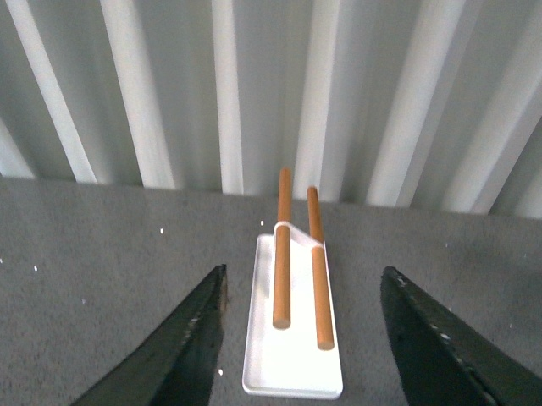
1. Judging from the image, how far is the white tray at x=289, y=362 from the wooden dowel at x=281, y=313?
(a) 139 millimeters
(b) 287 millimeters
(a)
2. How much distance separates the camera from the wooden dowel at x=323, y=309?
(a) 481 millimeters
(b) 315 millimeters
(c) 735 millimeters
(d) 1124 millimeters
(b)
